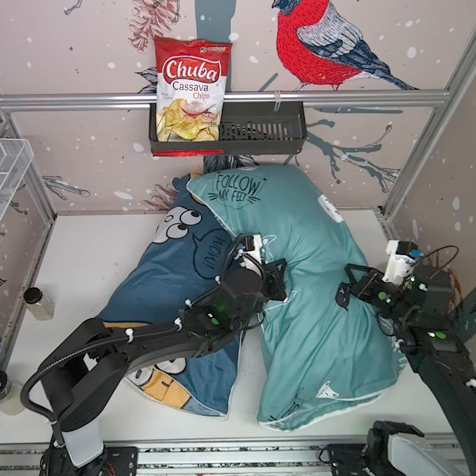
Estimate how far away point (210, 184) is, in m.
0.870
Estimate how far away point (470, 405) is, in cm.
47.7
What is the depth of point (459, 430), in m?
0.480
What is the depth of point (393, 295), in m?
0.679
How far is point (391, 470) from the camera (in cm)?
68.4
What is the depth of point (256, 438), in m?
0.800
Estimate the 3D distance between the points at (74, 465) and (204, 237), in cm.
57.8
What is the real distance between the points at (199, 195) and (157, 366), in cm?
43.1
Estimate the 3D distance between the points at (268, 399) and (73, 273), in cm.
67.2
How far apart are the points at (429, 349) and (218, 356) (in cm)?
42.3
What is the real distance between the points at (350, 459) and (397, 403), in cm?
15.5
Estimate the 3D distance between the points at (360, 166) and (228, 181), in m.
0.550
